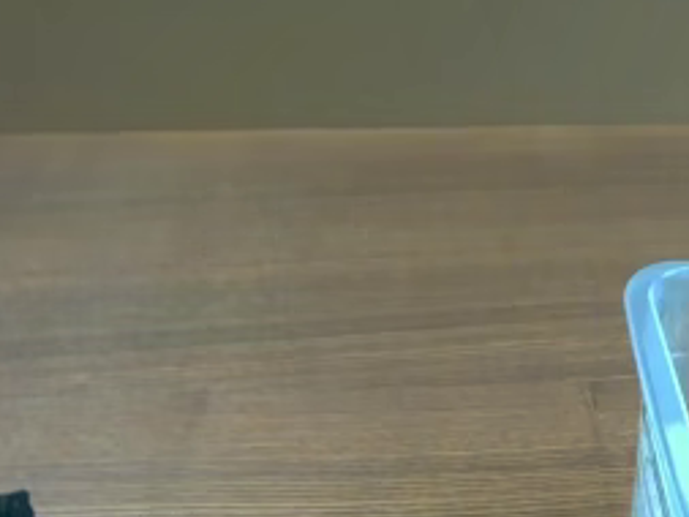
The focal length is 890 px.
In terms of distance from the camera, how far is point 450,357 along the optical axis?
15.61 inches

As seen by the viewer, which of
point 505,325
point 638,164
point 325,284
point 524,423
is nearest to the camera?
point 524,423

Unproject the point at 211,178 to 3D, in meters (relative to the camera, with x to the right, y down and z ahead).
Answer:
(-0.080, -0.050, 0.564)

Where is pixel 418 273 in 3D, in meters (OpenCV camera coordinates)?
(0.039, 0.008, 0.456)

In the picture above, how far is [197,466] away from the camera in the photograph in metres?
0.352

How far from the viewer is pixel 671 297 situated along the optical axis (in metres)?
0.269

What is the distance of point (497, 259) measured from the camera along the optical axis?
0.464 m

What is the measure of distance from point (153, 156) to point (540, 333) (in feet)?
0.996

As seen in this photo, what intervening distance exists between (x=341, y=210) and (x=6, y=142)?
0.255 m

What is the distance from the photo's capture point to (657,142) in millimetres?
577

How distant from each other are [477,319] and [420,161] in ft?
0.584

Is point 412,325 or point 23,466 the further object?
point 412,325

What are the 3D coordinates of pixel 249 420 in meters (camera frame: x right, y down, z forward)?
(-0.037, 0.066, 0.372)

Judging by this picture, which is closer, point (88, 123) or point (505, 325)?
point (505, 325)

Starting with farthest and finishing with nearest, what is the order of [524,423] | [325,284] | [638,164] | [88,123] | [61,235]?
[88,123] → [638,164] → [61,235] → [325,284] → [524,423]

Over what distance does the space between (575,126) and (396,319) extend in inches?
10.15

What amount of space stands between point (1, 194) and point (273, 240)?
18.1 centimetres

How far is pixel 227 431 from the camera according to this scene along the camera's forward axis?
1.204 feet

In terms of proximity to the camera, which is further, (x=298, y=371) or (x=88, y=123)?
(x=88, y=123)

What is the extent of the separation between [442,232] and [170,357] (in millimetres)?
164

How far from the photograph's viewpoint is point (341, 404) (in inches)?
14.78

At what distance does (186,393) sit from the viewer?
1.276ft

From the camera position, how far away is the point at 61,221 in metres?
0.530
